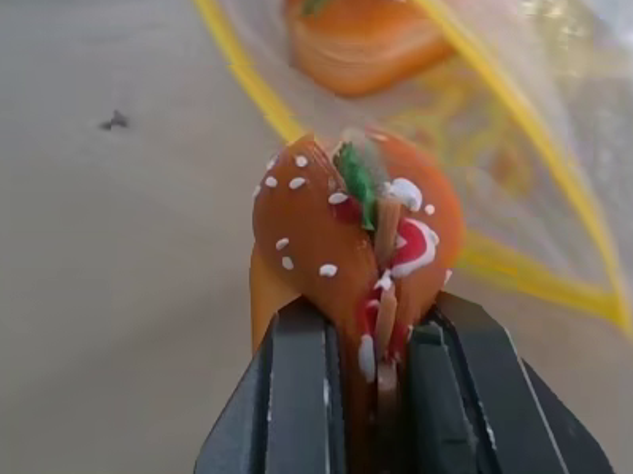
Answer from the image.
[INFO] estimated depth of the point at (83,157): 18.0 cm
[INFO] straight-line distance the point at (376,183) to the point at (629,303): 10.8 cm
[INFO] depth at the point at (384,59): 18.7 cm
